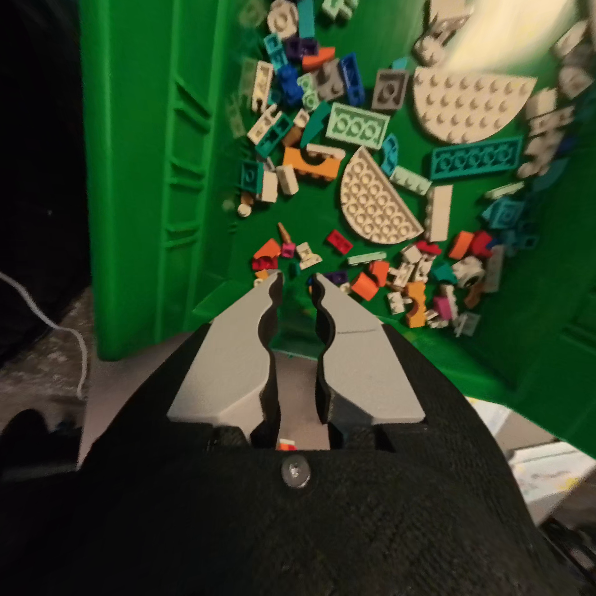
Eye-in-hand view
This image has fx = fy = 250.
sensor-to-teal strip plate at pixel x=475, y=158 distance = 14.4 cm
the point at x=333, y=432 to the teal strip plate at pixel x=475, y=158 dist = 24.7 cm
the point at x=31, y=233 observed depth = 17.9 cm
relative depth the point at x=2, y=2 wrt the point at x=199, y=163 = 5.3 cm
